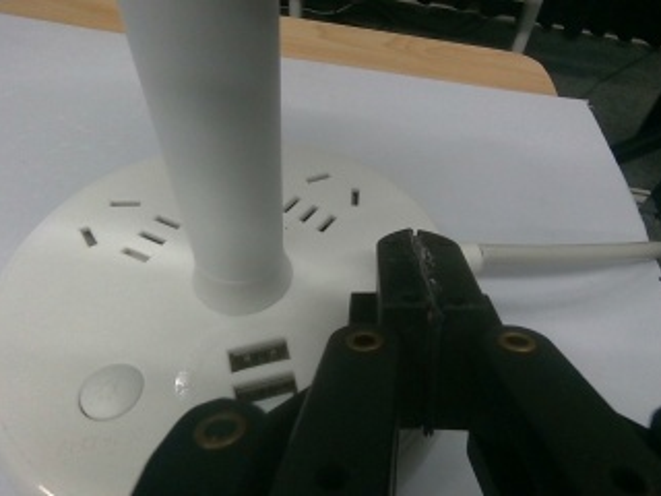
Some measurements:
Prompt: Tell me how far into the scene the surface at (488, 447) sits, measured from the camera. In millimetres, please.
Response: It's 65 mm away.

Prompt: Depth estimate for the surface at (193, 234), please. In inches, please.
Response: It's 3.9 in away.

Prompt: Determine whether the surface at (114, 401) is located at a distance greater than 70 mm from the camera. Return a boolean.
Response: true

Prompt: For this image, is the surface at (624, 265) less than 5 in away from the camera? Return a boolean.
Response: false

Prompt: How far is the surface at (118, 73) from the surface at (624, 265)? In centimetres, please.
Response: It comes to 24.8 cm.

